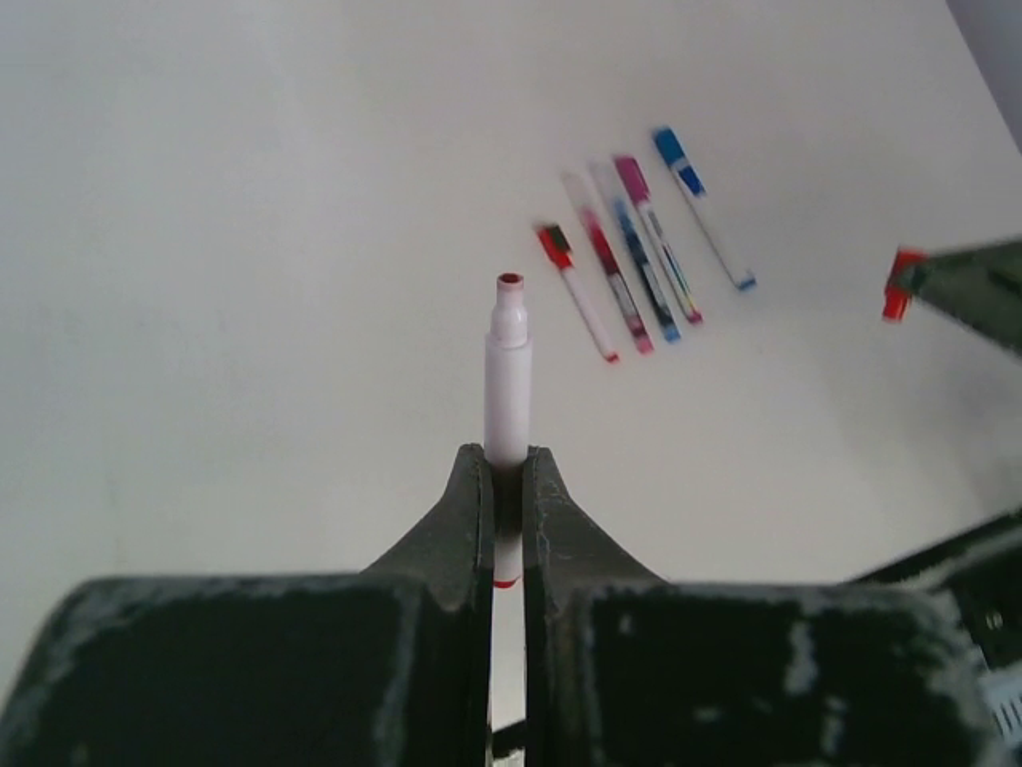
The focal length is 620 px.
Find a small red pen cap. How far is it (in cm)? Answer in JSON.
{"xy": [554, 243], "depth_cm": 42.6}
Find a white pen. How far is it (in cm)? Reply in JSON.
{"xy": [508, 342], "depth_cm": 11.1}
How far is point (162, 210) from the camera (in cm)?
35.8
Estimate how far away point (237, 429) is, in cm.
33.9
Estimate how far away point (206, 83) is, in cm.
38.9
